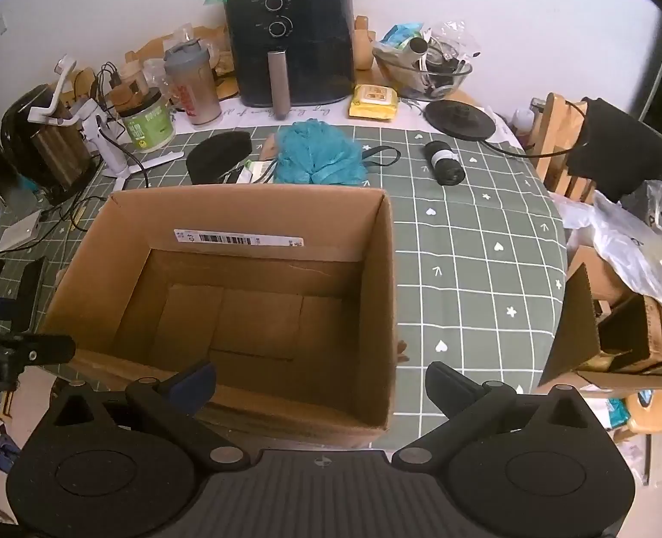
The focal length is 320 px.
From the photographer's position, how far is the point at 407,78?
1.885 feet

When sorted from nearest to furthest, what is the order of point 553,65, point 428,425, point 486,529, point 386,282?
point 486,529 → point 386,282 → point 428,425 → point 553,65

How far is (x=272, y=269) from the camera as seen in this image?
32.7cm

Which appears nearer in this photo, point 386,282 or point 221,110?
point 386,282

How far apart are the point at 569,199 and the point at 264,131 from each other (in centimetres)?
65.7

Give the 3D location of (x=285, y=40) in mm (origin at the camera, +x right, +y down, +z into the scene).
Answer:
(-80, -425, 485)

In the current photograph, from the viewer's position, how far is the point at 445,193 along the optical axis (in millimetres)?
465

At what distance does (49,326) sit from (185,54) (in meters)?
0.529

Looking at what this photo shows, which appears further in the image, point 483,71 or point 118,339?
point 483,71

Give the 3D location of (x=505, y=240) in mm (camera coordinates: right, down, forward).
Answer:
(250, -44, 413)

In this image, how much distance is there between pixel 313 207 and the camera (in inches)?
9.85

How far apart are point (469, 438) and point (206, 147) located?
1.819ft

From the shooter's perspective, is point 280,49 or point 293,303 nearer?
point 293,303

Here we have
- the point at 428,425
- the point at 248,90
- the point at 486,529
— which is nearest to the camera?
the point at 486,529

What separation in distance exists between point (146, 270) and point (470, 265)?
0.393 meters

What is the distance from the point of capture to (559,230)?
0.426 meters

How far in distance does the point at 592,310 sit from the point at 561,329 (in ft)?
0.315

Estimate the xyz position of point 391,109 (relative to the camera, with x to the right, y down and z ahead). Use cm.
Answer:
(11.5, -30.4, 55.5)

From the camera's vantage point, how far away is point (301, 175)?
0.400m

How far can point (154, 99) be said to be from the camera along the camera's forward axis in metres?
0.509

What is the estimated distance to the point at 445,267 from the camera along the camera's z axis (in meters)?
0.392

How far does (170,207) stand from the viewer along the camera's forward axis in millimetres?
263

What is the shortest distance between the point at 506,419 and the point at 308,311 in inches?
11.61
